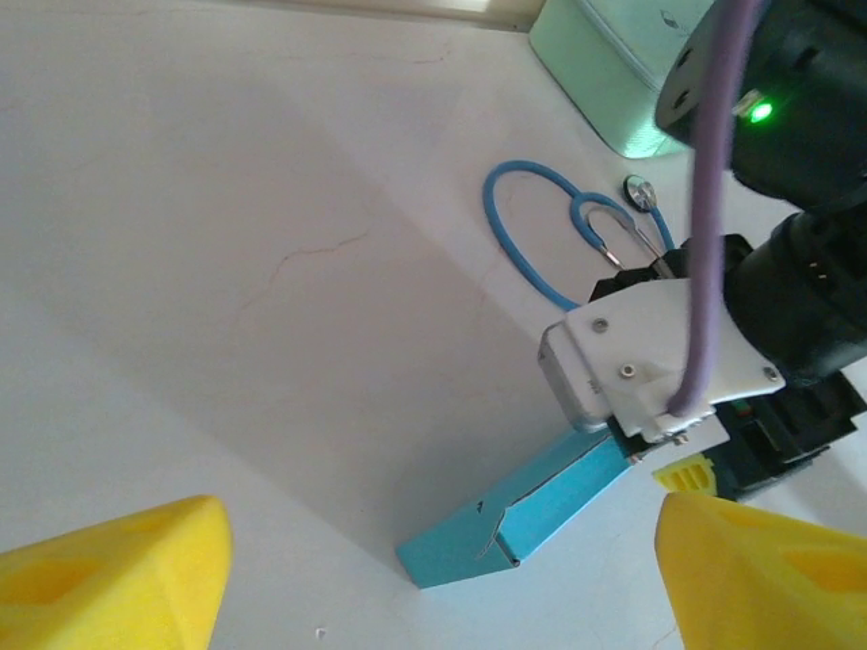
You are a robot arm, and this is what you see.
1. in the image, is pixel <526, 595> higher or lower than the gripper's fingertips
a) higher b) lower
b
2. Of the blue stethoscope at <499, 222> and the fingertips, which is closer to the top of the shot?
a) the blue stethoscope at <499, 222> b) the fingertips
a
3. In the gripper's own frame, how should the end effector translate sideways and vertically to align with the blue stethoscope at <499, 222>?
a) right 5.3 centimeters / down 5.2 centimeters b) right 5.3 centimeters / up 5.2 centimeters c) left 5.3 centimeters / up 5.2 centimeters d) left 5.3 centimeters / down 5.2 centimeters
a
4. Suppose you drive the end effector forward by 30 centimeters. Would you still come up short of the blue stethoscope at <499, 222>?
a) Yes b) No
a
